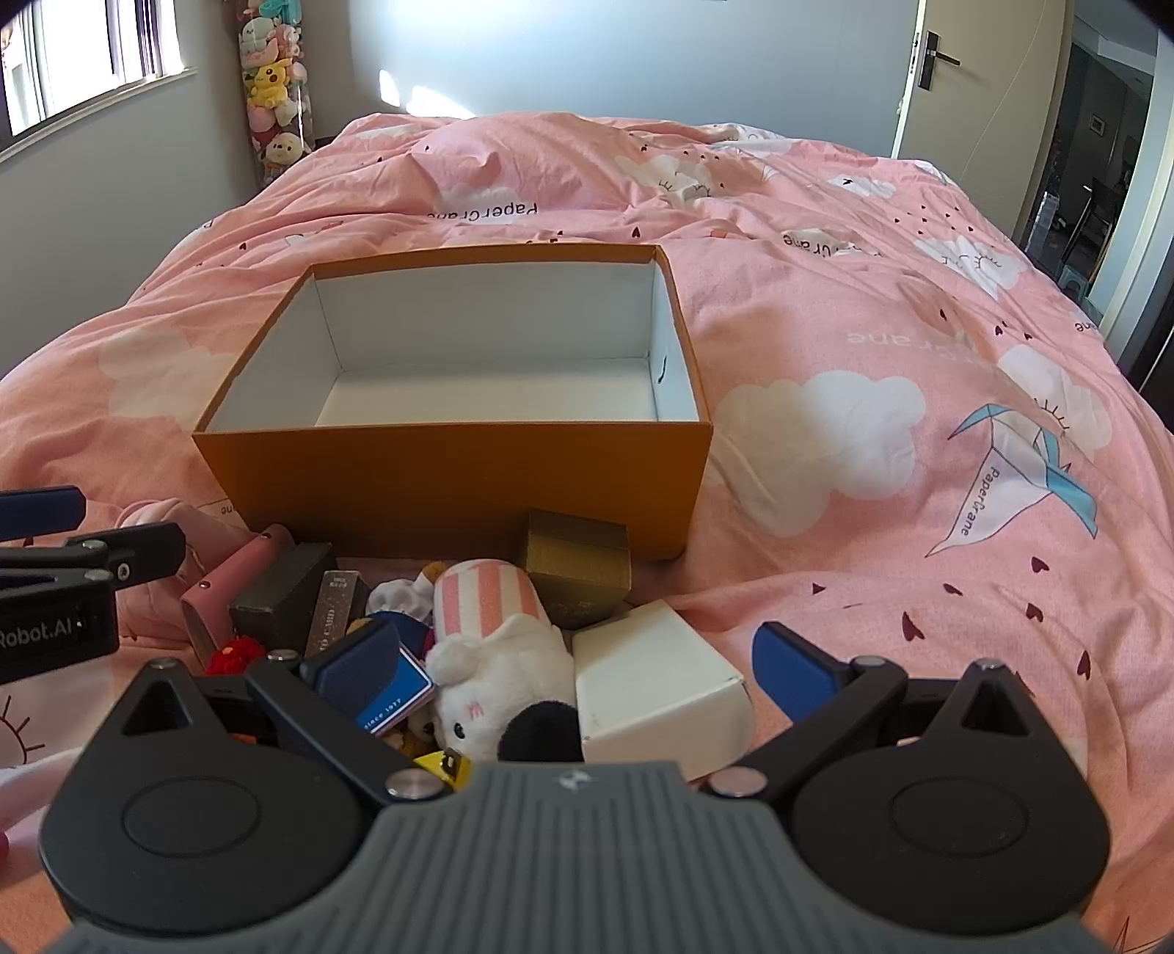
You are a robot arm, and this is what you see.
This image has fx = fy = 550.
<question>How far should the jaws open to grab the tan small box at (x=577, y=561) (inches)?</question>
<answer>approximately 2.5 inches</answer>
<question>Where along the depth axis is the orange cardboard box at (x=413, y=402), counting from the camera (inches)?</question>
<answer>approximately 18.4 inches</answer>
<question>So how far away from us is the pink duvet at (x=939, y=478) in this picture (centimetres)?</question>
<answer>approximately 28.7 centimetres</answer>
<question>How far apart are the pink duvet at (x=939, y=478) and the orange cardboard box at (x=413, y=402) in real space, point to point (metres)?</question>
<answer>approximately 0.418 metres</answer>
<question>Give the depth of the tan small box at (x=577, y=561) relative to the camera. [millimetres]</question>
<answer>approximately 305 millimetres</answer>
